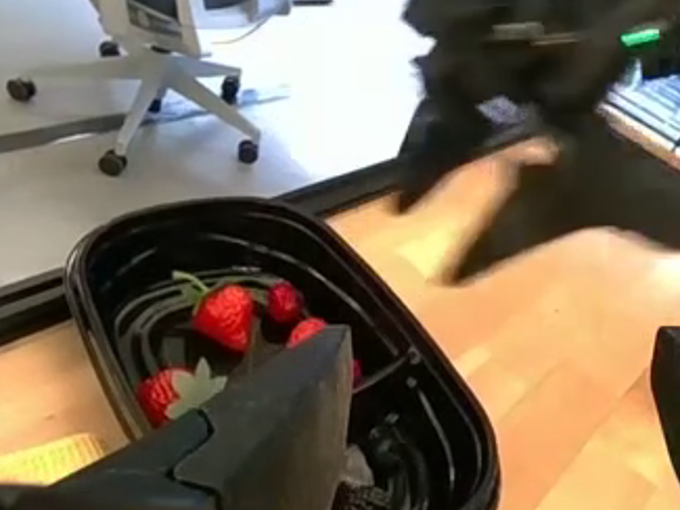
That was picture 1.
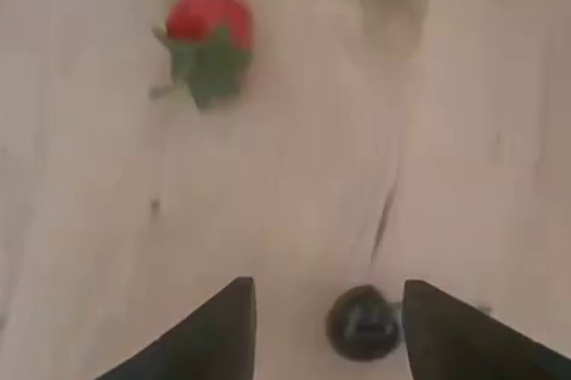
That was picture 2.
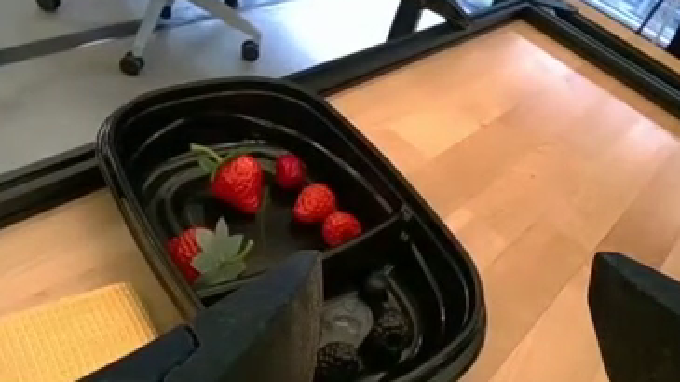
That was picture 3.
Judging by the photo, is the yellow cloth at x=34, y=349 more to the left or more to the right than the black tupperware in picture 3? left
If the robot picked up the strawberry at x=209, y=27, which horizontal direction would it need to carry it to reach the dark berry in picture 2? right
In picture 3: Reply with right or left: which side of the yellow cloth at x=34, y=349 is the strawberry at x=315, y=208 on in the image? right
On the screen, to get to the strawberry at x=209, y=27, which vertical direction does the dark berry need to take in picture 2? up
